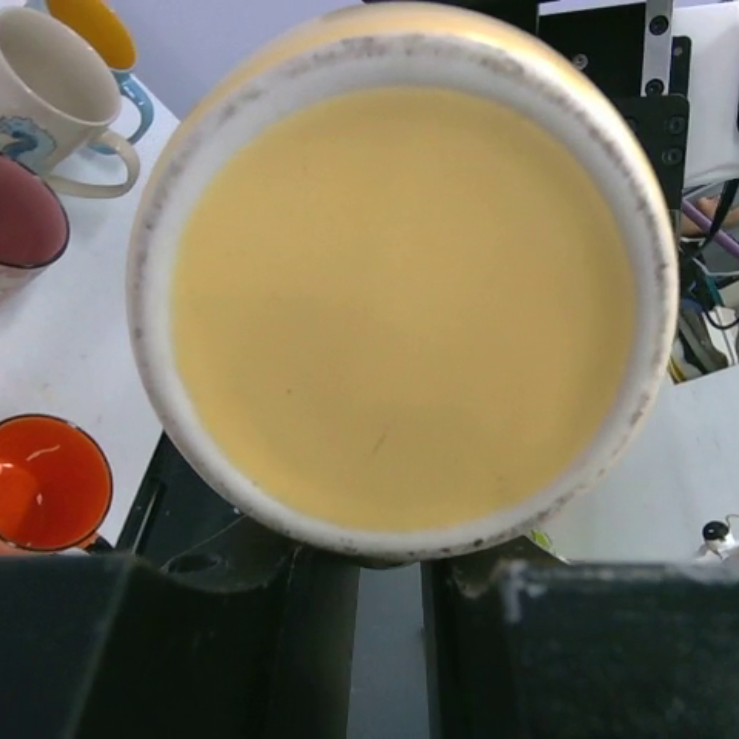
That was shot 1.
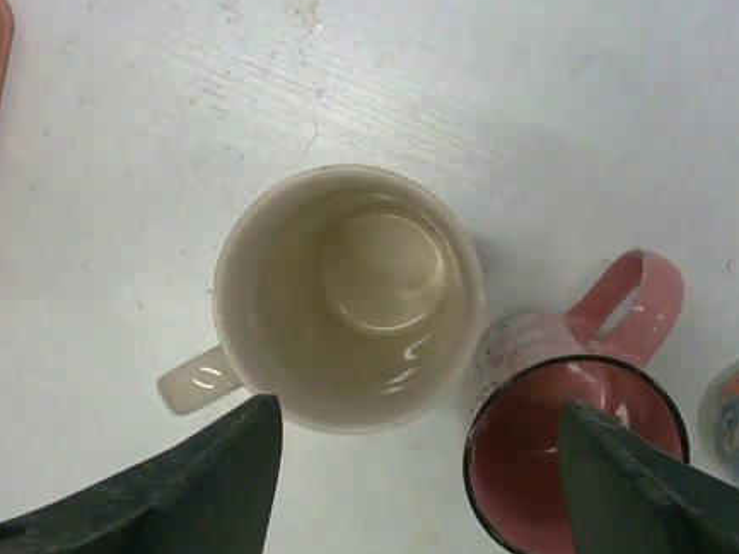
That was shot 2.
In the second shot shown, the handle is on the right.
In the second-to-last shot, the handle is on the left.
